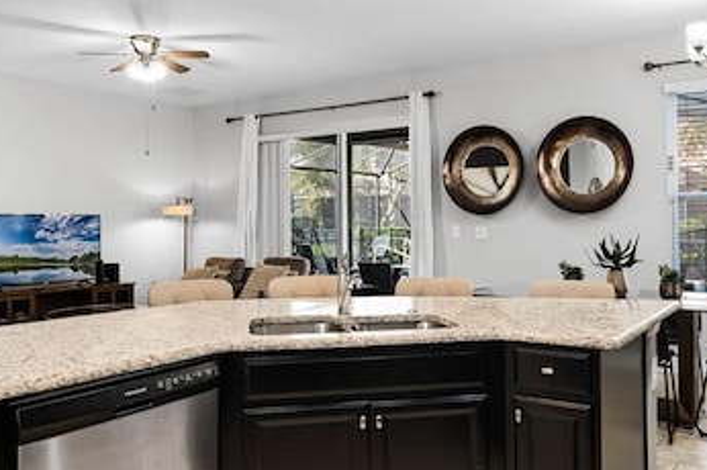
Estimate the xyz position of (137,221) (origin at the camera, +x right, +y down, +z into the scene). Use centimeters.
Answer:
(-261, -17, 827)

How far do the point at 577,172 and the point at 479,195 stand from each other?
0.94 m

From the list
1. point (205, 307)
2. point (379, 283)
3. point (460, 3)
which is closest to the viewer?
point (205, 307)

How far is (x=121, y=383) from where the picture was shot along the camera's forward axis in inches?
72.6

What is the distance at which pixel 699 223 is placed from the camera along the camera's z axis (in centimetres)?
537

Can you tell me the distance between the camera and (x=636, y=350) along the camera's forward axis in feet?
8.17

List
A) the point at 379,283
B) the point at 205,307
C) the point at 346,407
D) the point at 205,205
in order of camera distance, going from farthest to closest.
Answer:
the point at 205,205
the point at 379,283
the point at 205,307
the point at 346,407

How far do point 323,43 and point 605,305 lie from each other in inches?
145

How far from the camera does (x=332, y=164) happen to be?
7.71m

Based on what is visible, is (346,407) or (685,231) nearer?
(346,407)

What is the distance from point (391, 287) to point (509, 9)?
9.45ft

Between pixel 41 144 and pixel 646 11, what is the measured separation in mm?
6080

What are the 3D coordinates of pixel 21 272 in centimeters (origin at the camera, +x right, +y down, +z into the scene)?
(-333, 38, 690)

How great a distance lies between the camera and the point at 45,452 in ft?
5.52

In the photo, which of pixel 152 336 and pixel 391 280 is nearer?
pixel 152 336

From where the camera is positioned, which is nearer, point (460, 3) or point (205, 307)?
point (205, 307)

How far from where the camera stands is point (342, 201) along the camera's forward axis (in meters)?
7.66

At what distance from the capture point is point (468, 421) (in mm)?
2273

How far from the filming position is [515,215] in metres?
6.22

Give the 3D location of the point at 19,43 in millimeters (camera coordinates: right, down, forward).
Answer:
(-2825, -1624, 5772)

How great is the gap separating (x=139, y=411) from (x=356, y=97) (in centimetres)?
581

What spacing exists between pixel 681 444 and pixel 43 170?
259 inches

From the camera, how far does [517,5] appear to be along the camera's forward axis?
184 inches
